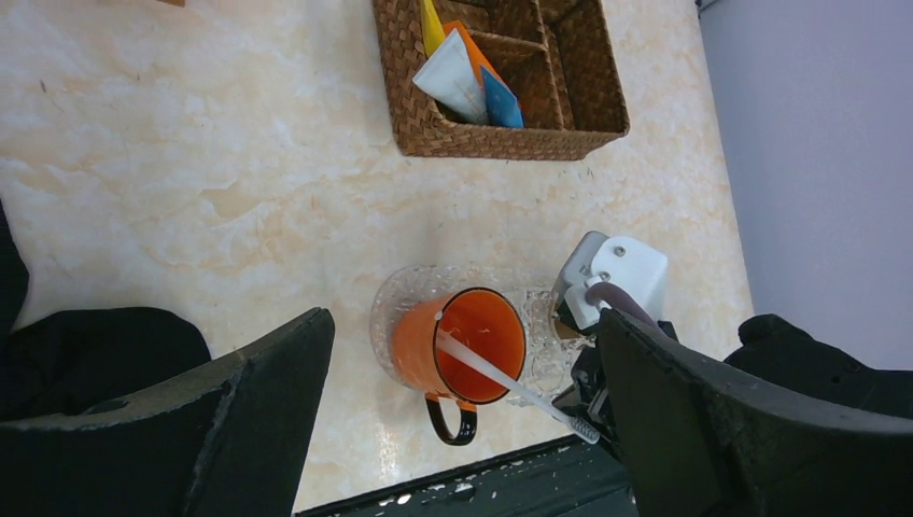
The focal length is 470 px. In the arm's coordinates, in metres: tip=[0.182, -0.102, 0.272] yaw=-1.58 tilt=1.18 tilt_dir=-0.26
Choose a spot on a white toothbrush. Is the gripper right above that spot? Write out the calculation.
White toothbrush: at (454, 349)
Spot straight below the gripper: (292, 352)
Gap right in the image: about 0.117 m
Gap up in the image: about 0.003 m
Image right, in the arm's axes = (cos(yaw), sin(yaw)) = (cos(-1.58), sin(-1.58)) = (-0.009, -1.000)
Image up, in the arm's axes = (-sin(yaw), cos(yaw)) = (1.000, -0.009)
Move = gap right * image right + gap up * image up = 0.117 * (-0.009, -1.000) + 0.003 * (1.000, -0.009) = (0.002, -0.117) m
Goal = tip + move = (0.182, -0.102) + (0.002, -0.117) = (0.184, -0.219) m
Length of the move = sqrt(0.002^2 + (-0.117)^2) = 0.117 m
Lined up (within 0.02 m)? 0.117 >= 0.02, so no
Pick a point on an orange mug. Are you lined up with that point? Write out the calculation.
Orange mug: at (474, 312)
Spot straight below the gripper: (292, 352)
Gap right in the image: about 0.137 m
Gap up in the image: about 0.035 m
Image right, in the arm's axes = (cos(yaw), sin(yaw)) = (cos(-1.58), sin(-1.58)) = (-0.009, -1.000)
Image up, in the arm's axes = (-sin(yaw), cos(yaw)) = (1.000, -0.009)
Move = gap right * image right + gap up * image up = 0.137 * (-0.009, -1.000) + 0.035 * (1.000, -0.009) = (0.034, -0.137) m
Goal = tip + move = (0.182, -0.102) + (0.034, -0.137) = (0.216, -0.239) m
Length of the move = sqrt(0.034^2 + (-0.137)^2) = 0.141 m
Lined up (within 0.02 m)? 0.141 >= 0.02, so no
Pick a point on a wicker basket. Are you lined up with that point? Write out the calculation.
Wicker basket: at (541, 38)
Spot straight below the gripper: (292, 352)
Gap right in the image: about 0.202 m
Gap up in the image: about 0.322 m
Image right, in the arm's axes = (cos(yaw), sin(yaw)) = (cos(-1.58), sin(-1.58)) = (-0.009, -1.000)
Image up, in the arm's axes = (-sin(yaw), cos(yaw)) = (1.000, -0.009)
Move = gap right * image right + gap up * image up = 0.202 * (-0.009, -1.000) + 0.322 * (1.000, -0.009) = (0.320, -0.205) m
Goal = tip + move = (0.182, -0.102) + (0.320, -0.205) = (0.502, -0.307) m
Length of the move = sqrt(0.320^2 + (-0.205)^2) = 0.380 m
Lined up (within 0.02 m)? 0.380 >= 0.02, so no
